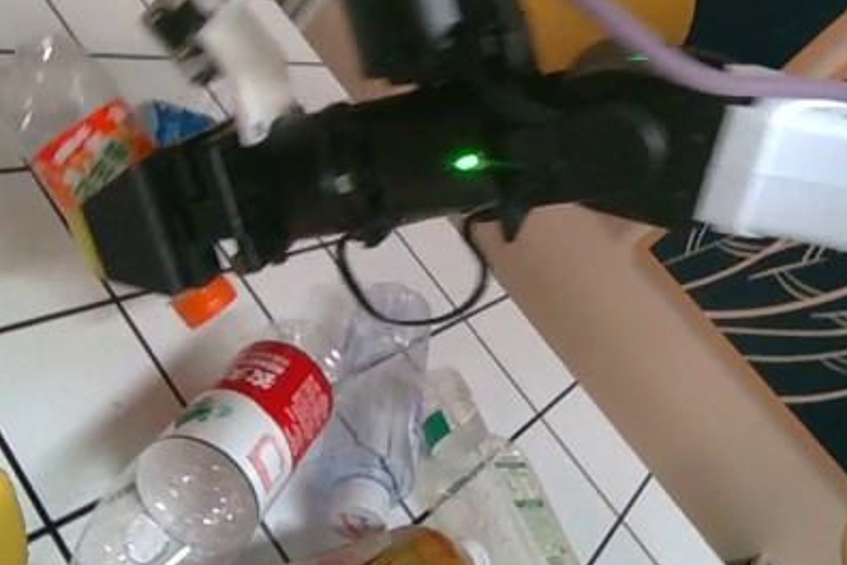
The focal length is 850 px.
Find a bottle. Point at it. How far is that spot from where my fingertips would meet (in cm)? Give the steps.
Where the fingertips would meet: at (434, 512), depth ≈ 9.4 cm
Bottle: at (180, 514), depth ≈ 36.6 cm
Ahead = object depth - fingertip depth = 36.6 - 9.4 = 27.2 cm
Right of the fingertips ≈ -10.6 cm
Down from the fingertips ≈ 10.1 cm
Total distance = sqrt(ahead^2 + right^2 + down^2) = sqrt(27.2^2 + (-10.6)^2 + 10.1^2) = 30.9 cm
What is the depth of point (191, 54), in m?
0.36
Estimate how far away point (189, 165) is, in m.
0.34
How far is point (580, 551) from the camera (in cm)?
60.1
